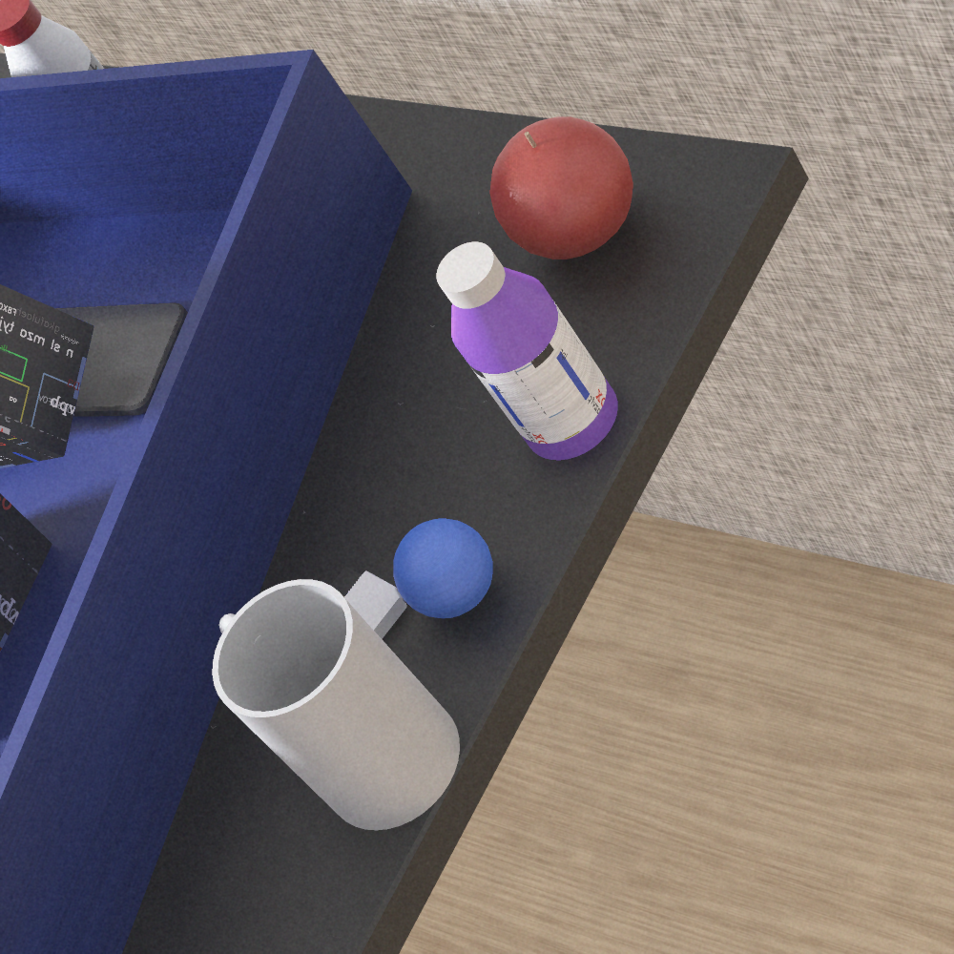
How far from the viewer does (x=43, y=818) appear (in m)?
1.180

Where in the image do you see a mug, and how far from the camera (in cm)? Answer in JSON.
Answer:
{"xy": [348, 722], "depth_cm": 114.0}

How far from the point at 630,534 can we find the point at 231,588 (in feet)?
3.750

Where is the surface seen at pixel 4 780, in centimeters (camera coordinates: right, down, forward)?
(-21.5, 13.8, 116.0)

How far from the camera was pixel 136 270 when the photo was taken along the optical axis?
1512mm

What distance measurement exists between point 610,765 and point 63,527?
0.957 meters

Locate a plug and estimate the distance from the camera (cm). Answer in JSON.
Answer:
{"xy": [371, 598], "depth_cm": 127.3}

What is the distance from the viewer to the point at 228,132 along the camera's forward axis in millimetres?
1436

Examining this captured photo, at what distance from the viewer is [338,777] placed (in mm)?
1166

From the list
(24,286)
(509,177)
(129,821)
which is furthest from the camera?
(24,286)

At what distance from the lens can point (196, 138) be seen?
145.2cm

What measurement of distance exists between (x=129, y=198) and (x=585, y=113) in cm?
43.3

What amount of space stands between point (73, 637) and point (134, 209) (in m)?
0.414

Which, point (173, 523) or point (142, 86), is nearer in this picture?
point (173, 523)

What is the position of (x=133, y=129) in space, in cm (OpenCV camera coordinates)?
(-19.7, -19.9, 146.2)

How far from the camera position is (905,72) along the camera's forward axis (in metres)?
1.606

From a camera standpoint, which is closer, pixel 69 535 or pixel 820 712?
pixel 69 535

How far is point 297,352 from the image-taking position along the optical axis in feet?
4.439

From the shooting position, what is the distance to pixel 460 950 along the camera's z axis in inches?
87.98
